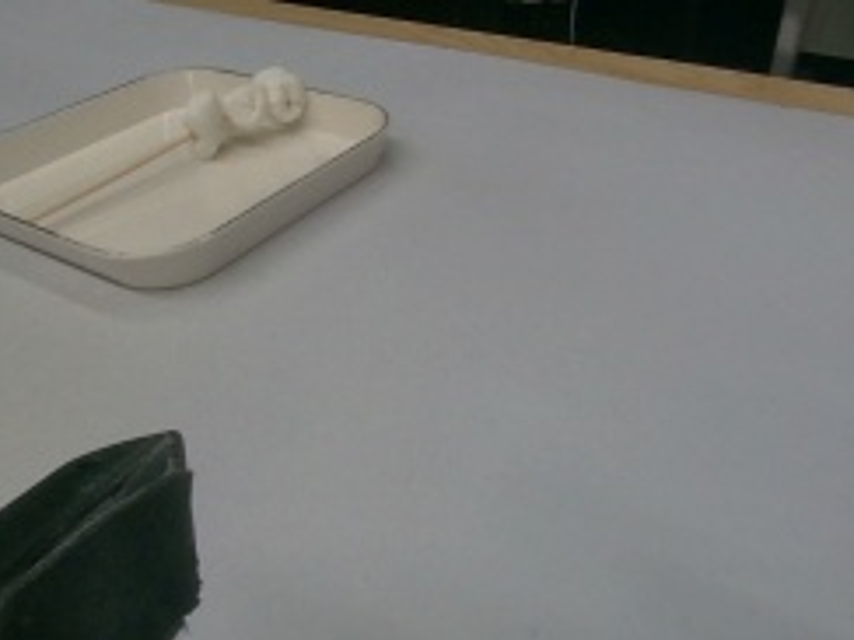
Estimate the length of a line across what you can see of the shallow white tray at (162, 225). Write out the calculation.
Physical size ≈ 15.5 cm
Edge pixels: (15, 239), (367, 101)
Size in pixels = sqrt((367 - 15)^2 + (239 - 101)^2) = 378 px
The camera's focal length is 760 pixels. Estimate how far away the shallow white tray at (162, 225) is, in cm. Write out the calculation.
Depth = focal length * physical size / size in pixels = 760 * 15.5 / 378 = 31.2 cm
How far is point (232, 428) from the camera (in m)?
0.22
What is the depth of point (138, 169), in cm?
34.4
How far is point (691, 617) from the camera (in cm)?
17.3
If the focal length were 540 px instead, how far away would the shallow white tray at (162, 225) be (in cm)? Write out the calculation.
Depth = focal length * physical size / size in pixels = 540 * 15.5 / 378 = 22.1 cm
